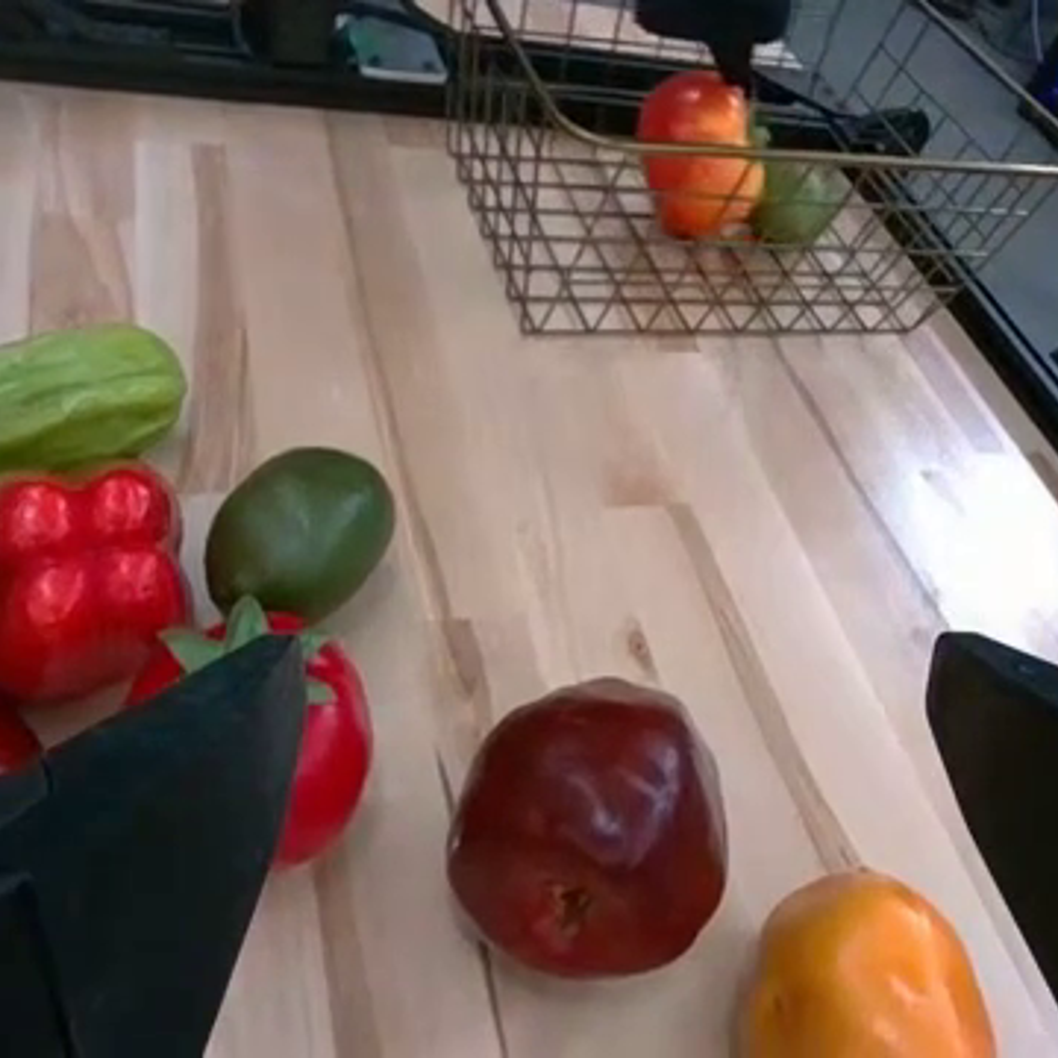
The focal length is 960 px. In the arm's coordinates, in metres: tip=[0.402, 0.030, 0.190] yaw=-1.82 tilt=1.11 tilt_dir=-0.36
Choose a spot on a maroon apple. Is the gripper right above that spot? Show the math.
Maroon apple: pixel (592, 830)
Spot straight below the gripper: below the image
Offset right in the image: about 0.027 m
Offset up in the image: about 0.042 m
Image right, in the arm's axes = (cos(yaw), sin(yaw)) = (cos(-1.82), sin(-1.82)) = (-0.247, -0.969)
Image up, in the arm's axes = (-sin(yaw), cos(yaw)) = (0.969, -0.247)
Move = offset right * image right + offset up * image up = 0.027 * (-0.247, -0.969) + 0.042 * (0.969, -0.247) = (0.034, -0.037) m
Target = tip + move = (0.402, 0.030) + (0.034, -0.037) = (0.436, -0.007) m
Distance to move = sqrt(0.034^2 + (-0.037)^2) = 0.050 m
Lined up (within 0.02 m)? 0.050 >= 0.02, so no
